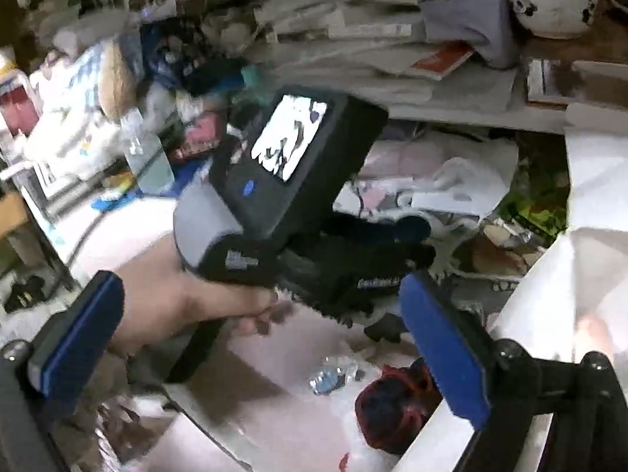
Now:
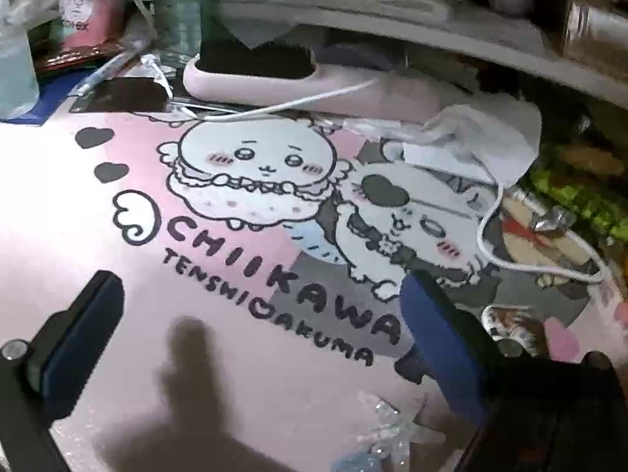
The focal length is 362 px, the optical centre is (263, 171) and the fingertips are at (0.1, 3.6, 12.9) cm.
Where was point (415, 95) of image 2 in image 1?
[422, 156]
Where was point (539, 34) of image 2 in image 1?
[512, 87]
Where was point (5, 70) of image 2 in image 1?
[148, 163]
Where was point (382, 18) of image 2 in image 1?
[390, 105]
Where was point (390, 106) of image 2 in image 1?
[404, 166]
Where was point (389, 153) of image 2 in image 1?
[400, 201]
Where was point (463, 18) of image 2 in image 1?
[442, 95]
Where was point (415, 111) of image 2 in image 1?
[423, 167]
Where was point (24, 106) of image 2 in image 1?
[165, 186]
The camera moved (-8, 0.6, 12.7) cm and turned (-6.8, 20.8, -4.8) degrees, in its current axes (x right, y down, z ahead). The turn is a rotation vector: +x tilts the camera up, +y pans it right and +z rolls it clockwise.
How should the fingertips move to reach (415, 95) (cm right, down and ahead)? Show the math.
In image 1: (422, 156)
Lens distortion: noticeable, but triangulation still works here
With the camera's turn undone = (422, 156) rotated by (6.8, -20.8, 4.8) degrees = (285, 122)
Shift in x = 285 - 415 = -130 px
Pixels from centre = 285 - 263 = 22 px
Depth = (focal length * move right - pixels from centre * move ahead) / shift = (362 * (-8) - 22 * 12.7) / (-130) = (-2896 - 279.4) / (-130) = -3175.4 / (-130) = 24.4 cm
Right of the camera ≈ 11.1 cm
Down from the camera ≈ -5.5 cm
From the fingertips = (right, down, depth) - fingertips = (11.1, -5.5, 24.4) - (0.1, 3.6, 12.9) = (11.0, -9.1, 11.5) cm
Would the fingertips close on that exact spot? no
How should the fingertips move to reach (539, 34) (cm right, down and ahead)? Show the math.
In image 1: (512, 87)
Lens distortion: too large to triangulate
Estimated depth ≈ 19.8 cm
Right of the camera ≈ 20.8 cm
Down from the camera ≈ -10.3 cm
From the fingertips = (right, down, depth) - fingertips = (20.8, -10.3, 19.8) - (0.1, 3.6, 12.9) = (20.7, -13.9, 6.9) cm
Would the fingertips close on that exact spot? no
